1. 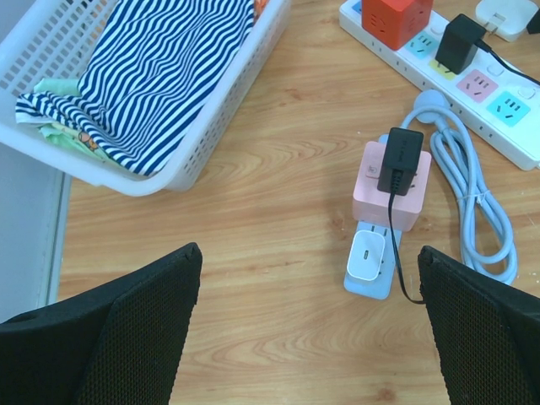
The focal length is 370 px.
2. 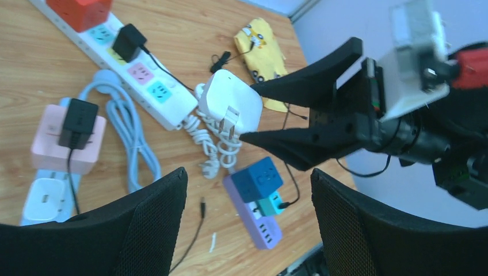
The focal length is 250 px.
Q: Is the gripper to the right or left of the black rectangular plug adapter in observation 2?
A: Right.
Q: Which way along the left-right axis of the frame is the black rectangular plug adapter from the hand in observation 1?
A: Right.
